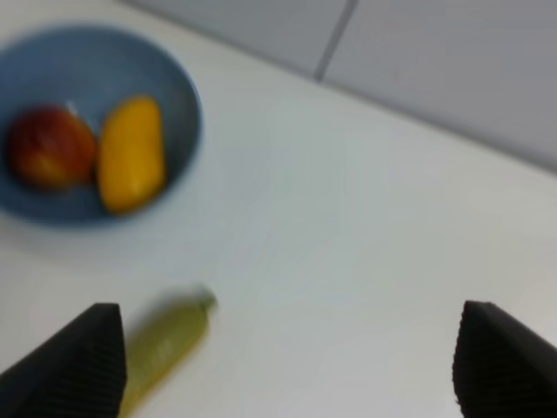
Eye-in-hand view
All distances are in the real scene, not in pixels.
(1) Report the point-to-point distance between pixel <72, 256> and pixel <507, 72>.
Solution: 445 millimetres.
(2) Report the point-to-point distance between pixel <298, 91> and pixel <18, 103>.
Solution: 288 millimetres.
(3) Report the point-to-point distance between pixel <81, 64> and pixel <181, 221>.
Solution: 173 millimetres.
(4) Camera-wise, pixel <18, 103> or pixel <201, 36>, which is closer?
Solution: Pixel <18, 103>.
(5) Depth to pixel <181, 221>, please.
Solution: 533 millimetres.
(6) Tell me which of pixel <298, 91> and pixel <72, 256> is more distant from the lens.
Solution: Pixel <298, 91>.
